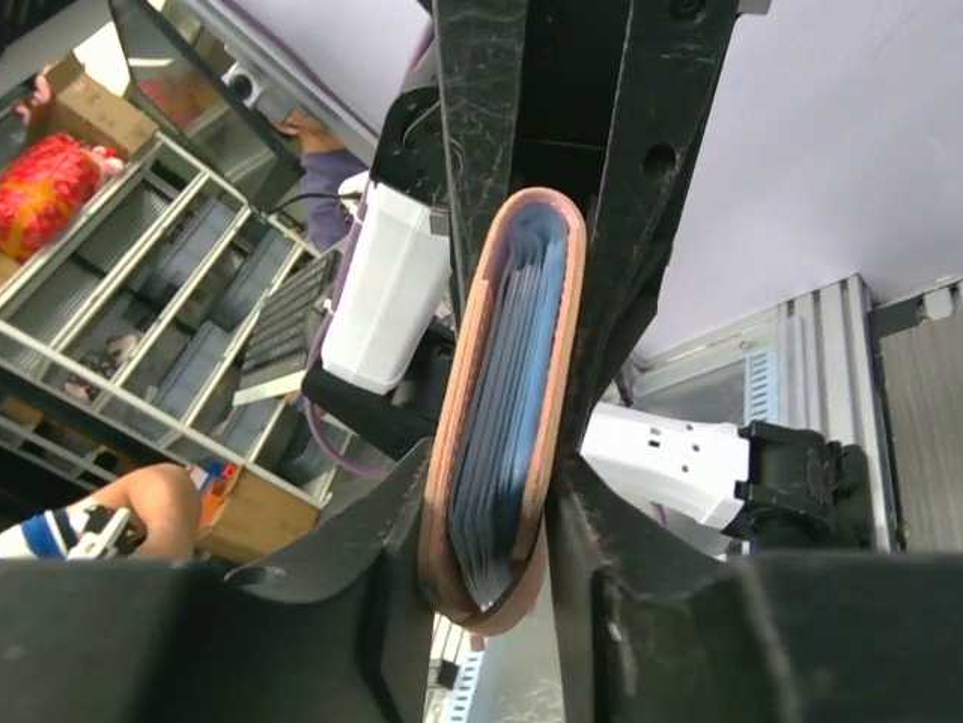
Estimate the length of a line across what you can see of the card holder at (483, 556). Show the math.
Actual span ≈ 8.2 cm
Opposite edges: (472, 630), (528, 189)
Span in pixels = √((528 - 472)² + (630 - 189)²) = 445 px
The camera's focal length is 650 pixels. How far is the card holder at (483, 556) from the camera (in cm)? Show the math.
Depth = focal length × actual span / span in pixels = 650 × 8.2 / 445 = 12.0 cm
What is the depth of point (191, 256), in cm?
382.5
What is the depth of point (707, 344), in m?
0.795
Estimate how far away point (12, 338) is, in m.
3.155
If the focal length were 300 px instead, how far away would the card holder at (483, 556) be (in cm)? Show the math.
Depth = focal length × actual span / span in pixels = 300 × 8.2 / 445 = 5.5 cm
